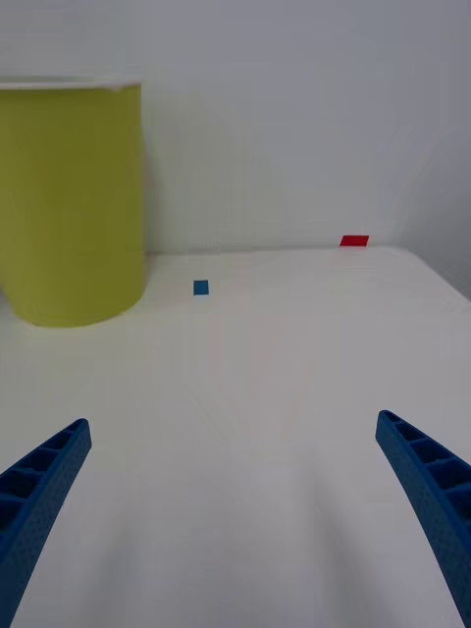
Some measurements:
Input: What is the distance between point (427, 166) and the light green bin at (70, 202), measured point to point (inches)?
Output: 19.0 in
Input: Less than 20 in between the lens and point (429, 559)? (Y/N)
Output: Y
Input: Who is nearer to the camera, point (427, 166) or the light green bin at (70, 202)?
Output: the light green bin at (70, 202)
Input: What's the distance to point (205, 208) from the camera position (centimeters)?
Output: 54.6 cm
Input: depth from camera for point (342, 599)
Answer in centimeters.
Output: 20.7 cm
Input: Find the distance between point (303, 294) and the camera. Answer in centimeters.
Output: 48.2 cm
